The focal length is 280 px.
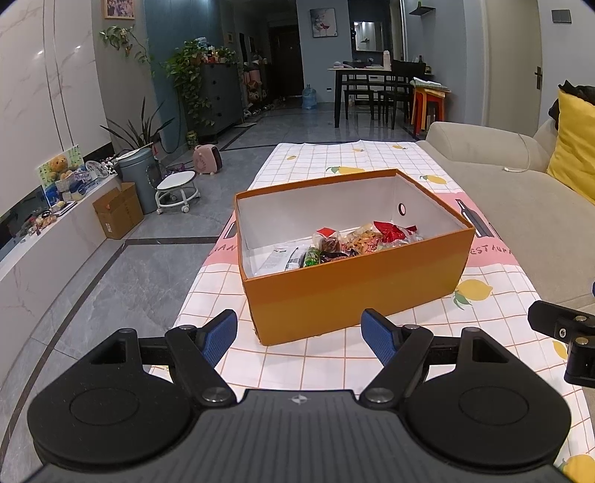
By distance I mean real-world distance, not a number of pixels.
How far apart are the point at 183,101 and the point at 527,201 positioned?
3.13 metres

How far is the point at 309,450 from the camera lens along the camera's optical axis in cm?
4.4

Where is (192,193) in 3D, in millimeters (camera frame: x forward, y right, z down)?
(1706, -703, -365)

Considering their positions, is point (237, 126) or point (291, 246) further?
point (237, 126)

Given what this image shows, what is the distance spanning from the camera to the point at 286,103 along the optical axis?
4.96 m

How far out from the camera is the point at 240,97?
3.61 m

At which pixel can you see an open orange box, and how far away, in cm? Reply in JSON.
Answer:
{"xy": [353, 290], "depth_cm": 31.0}

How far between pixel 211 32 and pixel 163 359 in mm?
4405

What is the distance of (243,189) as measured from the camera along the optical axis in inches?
69.33

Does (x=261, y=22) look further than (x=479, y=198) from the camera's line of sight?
Yes

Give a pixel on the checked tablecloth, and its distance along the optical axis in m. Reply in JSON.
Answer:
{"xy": [335, 357], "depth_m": 0.319}

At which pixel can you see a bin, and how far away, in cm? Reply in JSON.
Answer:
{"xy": [138, 175], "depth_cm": 147.1}

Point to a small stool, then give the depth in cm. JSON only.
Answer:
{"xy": [177, 188], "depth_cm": 148.5}

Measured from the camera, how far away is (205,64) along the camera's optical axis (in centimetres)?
249.1

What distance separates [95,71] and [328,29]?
4.07 m

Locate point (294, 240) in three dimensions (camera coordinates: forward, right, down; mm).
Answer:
(511, -8, -16)

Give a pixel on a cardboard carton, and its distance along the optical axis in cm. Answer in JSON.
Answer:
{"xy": [119, 216], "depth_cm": 138.5}

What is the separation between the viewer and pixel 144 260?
3.979 feet

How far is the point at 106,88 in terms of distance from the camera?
1467 millimetres

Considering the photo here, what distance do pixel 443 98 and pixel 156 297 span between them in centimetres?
282.7

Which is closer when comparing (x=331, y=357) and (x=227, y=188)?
(x=331, y=357)

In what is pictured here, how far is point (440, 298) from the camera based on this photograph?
37.3 centimetres
